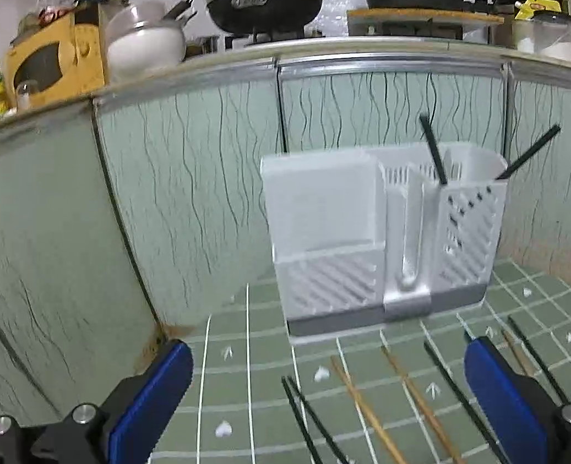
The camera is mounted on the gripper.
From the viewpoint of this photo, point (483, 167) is 0.32 m away.
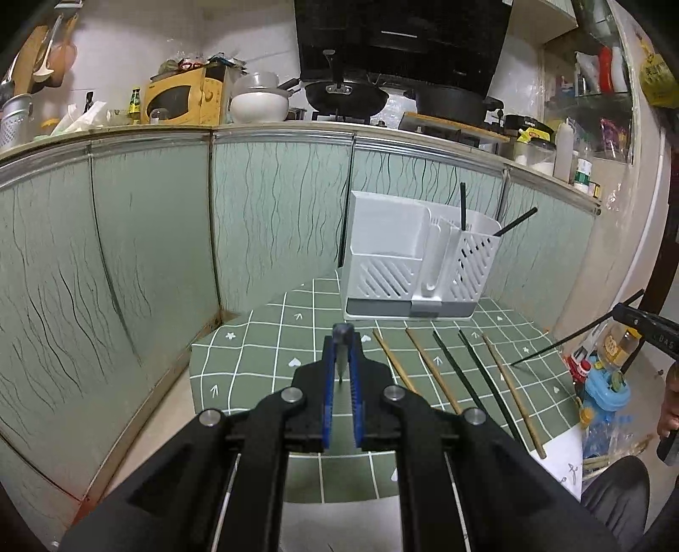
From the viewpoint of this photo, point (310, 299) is 0.44 m away.
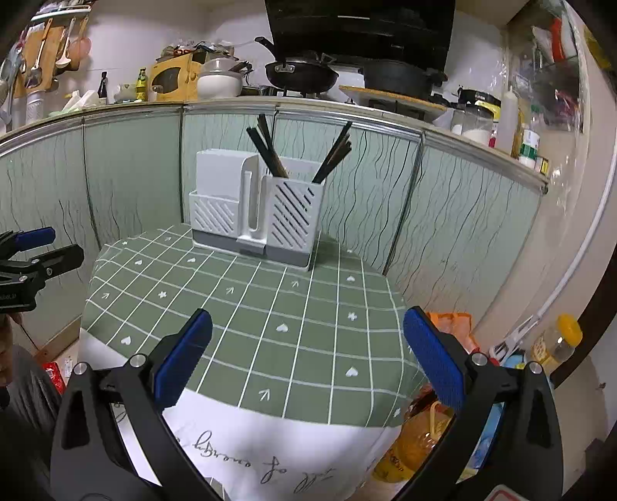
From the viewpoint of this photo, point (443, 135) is 0.51 m away.
